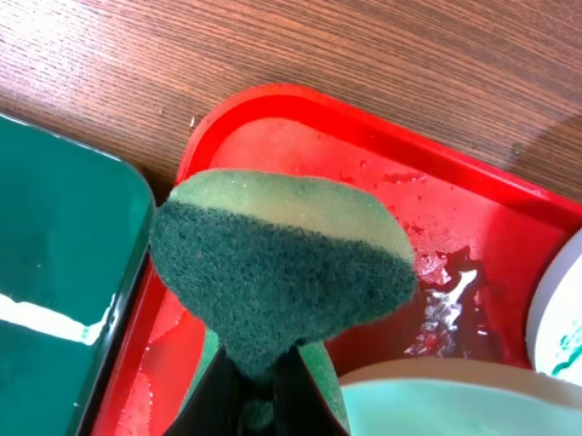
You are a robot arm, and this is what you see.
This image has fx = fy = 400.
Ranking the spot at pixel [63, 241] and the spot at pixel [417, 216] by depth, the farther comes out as the spot at pixel [417, 216].
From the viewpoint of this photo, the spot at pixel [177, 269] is 74 mm away.
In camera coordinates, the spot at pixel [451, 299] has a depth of 246 mm.
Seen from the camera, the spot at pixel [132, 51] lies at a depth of 184 mm.
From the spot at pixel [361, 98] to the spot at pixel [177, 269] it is 164 mm.
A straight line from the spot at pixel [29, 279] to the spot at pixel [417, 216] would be 215 mm long.
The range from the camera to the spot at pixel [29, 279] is 198 mm.
